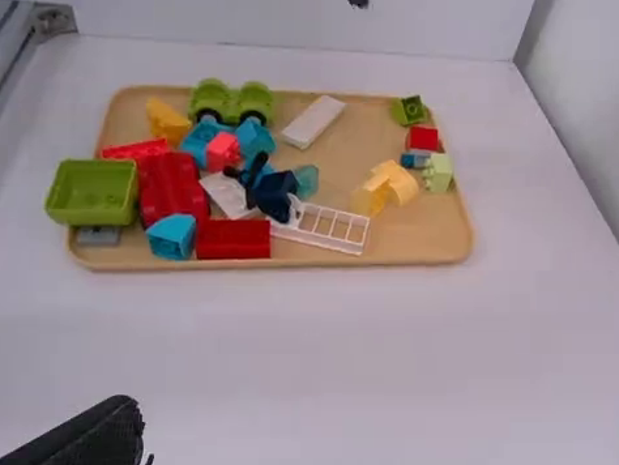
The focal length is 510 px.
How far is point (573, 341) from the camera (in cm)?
47.5
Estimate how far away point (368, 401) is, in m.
0.402
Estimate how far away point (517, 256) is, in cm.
53.4
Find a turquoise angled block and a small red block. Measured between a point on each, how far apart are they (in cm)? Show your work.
Turquoise angled block: pixel (170, 235), depth ~ 43.3 cm
Small red block: pixel (220, 238), depth ~ 45.2 cm
Gap in the image plane ~ 3.7 cm
Depth gap = 45.2 - 43.3 = 1.9 cm
Distance = sqrt(gap in the image plane**2 + depth gap**2) = sqrt(3.7**2 + 1.9**2) = 4.2 cm
